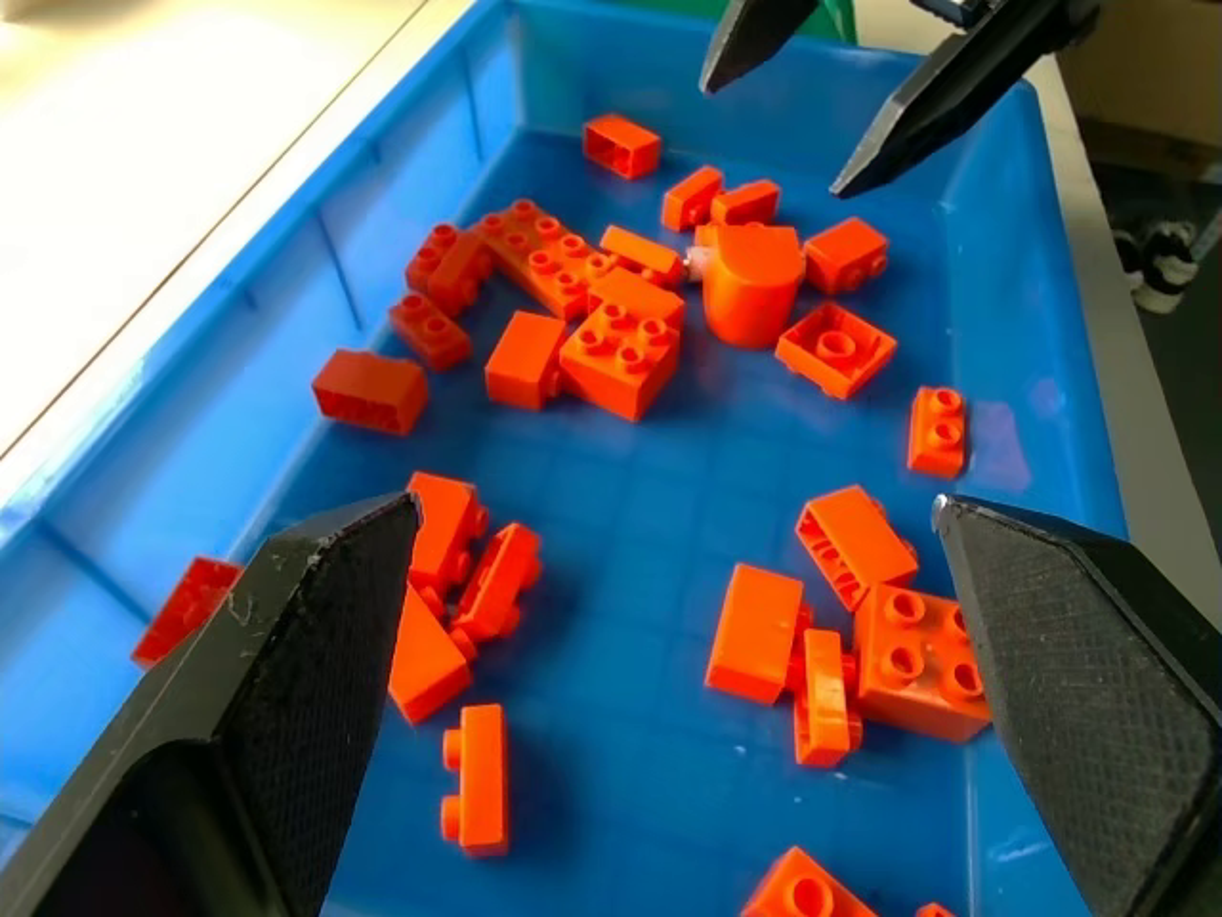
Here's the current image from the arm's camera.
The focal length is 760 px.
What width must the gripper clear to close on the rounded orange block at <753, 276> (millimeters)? Something like 33 mm.
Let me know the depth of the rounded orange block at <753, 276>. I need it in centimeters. 25.3 cm.
